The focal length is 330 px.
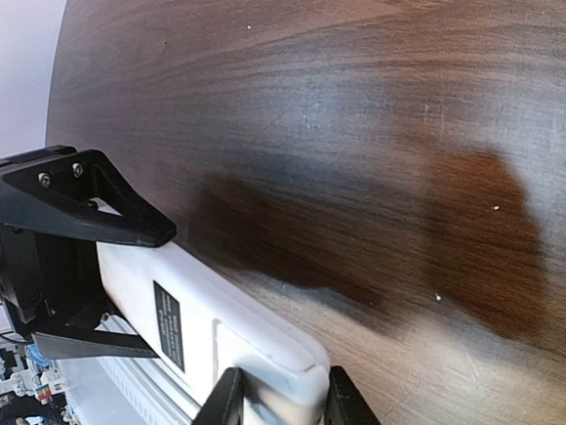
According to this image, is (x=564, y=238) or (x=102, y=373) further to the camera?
(x=102, y=373)

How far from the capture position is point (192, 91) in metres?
0.20

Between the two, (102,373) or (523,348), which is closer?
(523,348)

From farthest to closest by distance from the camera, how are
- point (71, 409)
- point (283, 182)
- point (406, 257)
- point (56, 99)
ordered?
point (71, 409)
point (56, 99)
point (283, 182)
point (406, 257)

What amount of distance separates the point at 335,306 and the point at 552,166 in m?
0.11

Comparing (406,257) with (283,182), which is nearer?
(406,257)

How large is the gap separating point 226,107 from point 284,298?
0.11 m

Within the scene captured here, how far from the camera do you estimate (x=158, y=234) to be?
0.12 m

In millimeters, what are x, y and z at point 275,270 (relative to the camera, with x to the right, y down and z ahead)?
(-4, 30, 173)

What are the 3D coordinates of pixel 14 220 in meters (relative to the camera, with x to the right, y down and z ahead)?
(-0.112, 0.004, 0.106)

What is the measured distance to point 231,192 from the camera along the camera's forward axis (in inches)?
7.41

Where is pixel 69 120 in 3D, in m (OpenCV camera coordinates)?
(-0.300, -0.128, 0.387)

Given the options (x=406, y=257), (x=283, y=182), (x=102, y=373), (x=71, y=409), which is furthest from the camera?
(x=71, y=409)

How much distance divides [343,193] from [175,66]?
0.521ft

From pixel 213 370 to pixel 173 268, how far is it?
0.04 metres

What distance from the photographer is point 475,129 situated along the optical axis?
10.7 centimetres

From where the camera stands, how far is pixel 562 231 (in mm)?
89

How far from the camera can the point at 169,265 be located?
10.7cm

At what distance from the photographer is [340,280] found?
150 mm

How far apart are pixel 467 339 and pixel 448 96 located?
0.319ft

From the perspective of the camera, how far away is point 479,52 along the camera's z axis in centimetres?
10.1

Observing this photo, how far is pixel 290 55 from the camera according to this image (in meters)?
0.15

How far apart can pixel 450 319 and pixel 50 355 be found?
7.59 inches
